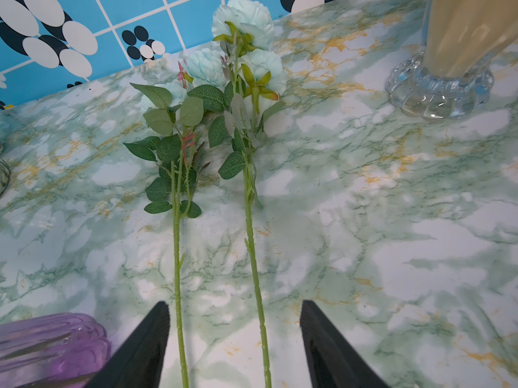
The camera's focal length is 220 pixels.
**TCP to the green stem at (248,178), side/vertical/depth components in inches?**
right by 0.7; up by 0.0; forward by 5.4

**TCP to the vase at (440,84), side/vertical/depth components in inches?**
right by 8.6; up by 3.1; forward by 7.4

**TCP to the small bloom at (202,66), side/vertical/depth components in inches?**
left by 1.4; up by 3.8; forward by 10.1

